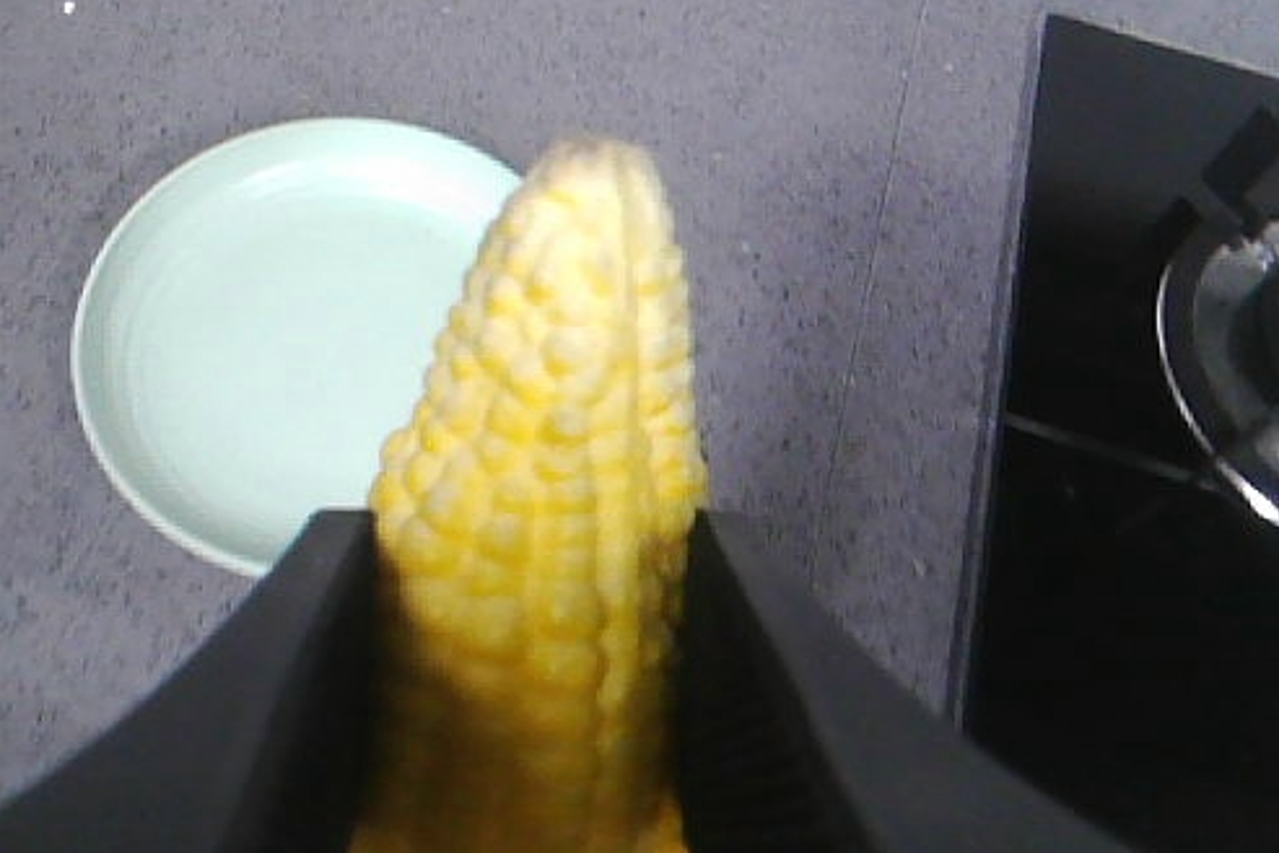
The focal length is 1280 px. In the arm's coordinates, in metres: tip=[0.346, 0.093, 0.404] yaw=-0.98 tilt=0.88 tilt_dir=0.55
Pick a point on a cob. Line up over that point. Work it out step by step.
Cob: at (543, 480)
Where the gripper would land: (531, 607)
Gap right in the picture ≈ -0.001 m
Gap up in the picture ≈ 0.004 m
Picture right, in the arm's axes = (cos(yaw), sin(yaw)) = (cos(-0.98), sin(-0.98)) = (0.557, -0.830)
Picture up, in the arm's axes = (-sin(yaw), cos(yaw)) = (0.830, 0.557)
Move = gap right · picture right + gap up · picture up = -0.001 · (0.557, -0.830) + 0.004 · (0.830, 0.557) = (0.003, 0.003) m
Goal = tip + move = (0.346, 0.093) + (0.003, 0.003) = (0.349, 0.096) m
Distance to move = √(0.003² + 0.003²) = 0.004 m
Lined up before moving (within 0.02 m)? 0.004 < 0.02, so yes
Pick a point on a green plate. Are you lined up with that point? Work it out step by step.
Green plate: at (265, 299)
Where the gripper would land: (531, 607)
Gap right in the picture ≈ -0.078 m
Gap up in the picture ≈ 0.202 m
Picture right, in the arm's axes = (cos(yaw), sin(yaw)) = (cos(-0.98), sin(-0.98)) = (0.557, -0.830)
Picture up, in the arm's axes = (-sin(yaw), cos(yaw)) = (0.830, 0.557)
Move = gap right · picture right + gap up · picture up = -0.078 · (0.557, -0.830) + 0.202 · (0.830, 0.557) = (0.124, 0.177) m
Goal = tip + move = (0.346, 0.093) + (0.124, 0.177) = (0.470, 0.270) m
Distance to move = √(0.124² + 0.177²) = 0.216 m
Lined up (within 0.02 m)? 0.216 ≥ 0.02, so no
